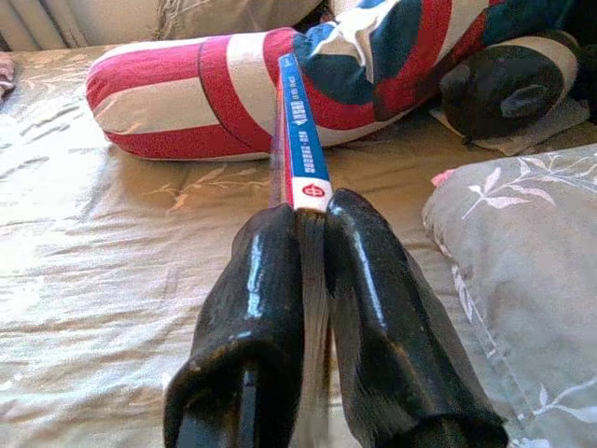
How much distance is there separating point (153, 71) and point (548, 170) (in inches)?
23.46

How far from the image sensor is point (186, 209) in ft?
2.079

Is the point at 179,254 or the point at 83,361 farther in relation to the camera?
the point at 179,254

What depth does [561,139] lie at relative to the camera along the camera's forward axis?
26.04 inches

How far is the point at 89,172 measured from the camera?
0.734 metres

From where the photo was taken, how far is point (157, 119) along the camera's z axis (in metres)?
0.622

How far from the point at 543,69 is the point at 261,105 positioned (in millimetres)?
430

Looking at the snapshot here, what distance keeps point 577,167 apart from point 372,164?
298 millimetres

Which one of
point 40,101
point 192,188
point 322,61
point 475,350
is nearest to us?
point 475,350

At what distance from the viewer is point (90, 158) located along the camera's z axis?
769 mm

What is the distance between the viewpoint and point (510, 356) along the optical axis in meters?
0.373

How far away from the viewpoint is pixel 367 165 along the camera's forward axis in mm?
662

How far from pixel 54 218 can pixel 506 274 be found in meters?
0.687

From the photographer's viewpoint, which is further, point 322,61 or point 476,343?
point 322,61

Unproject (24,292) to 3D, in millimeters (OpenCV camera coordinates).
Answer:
(-382, 103, 530)

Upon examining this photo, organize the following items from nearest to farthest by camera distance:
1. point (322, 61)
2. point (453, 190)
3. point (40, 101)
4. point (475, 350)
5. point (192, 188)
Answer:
1. point (475, 350)
2. point (453, 190)
3. point (322, 61)
4. point (192, 188)
5. point (40, 101)

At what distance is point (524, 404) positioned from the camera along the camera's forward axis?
0.348 m

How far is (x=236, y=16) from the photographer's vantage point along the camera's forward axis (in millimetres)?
1070

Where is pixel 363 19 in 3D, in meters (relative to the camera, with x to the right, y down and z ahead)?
(0.114, -0.327, 0.603)

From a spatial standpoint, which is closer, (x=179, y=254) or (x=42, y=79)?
(x=179, y=254)

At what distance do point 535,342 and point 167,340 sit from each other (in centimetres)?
40.2

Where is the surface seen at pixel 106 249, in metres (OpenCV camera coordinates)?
(-0.290, 0.046, 0.580)

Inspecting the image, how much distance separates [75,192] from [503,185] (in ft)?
2.305
